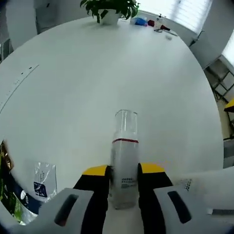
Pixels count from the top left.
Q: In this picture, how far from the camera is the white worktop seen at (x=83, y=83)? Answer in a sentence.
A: From the lens, the white worktop seen at (x=83, y=83) is about 0.192 meters away.
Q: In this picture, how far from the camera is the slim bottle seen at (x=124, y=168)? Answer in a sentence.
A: From the lens, the slim bottle seen at (x=124, y=168) is about 0.096 meters away.
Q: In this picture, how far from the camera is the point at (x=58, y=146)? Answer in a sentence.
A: From the lens, the point at (x=58, y=146) is about 0.130 meters away.
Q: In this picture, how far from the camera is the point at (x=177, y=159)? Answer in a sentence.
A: From the lens, the point at (x=177, y=159) is about 0.138 meters away.
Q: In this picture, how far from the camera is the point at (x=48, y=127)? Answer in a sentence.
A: From the lens, the point at (x=48, y=127) is about 0.141 meters away.
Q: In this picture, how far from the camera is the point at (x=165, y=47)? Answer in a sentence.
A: From the lens, the point at (x=165, y=47) is about 0.375 meters away.
